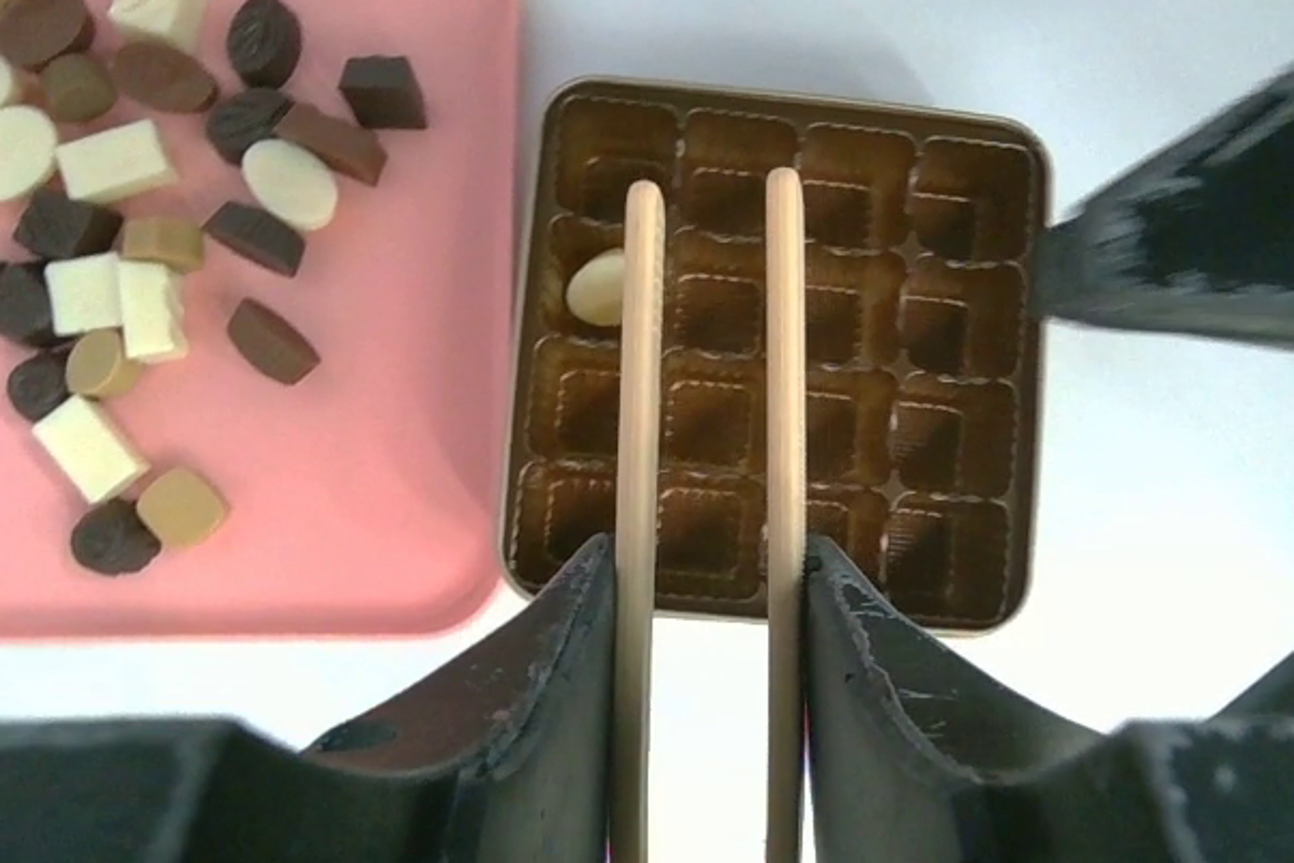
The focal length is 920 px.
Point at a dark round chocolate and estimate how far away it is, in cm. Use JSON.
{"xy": [112, 539], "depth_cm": 33.3}
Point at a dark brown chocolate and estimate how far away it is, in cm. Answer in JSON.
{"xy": [258, 237], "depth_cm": 33.9}
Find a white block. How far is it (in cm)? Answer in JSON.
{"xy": [112, 164], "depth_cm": 34.2}
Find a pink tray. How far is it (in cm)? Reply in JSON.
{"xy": [346, 458], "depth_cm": 35.6}
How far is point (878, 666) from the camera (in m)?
0.091
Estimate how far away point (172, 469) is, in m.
0.341
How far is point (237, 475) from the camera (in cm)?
35.3
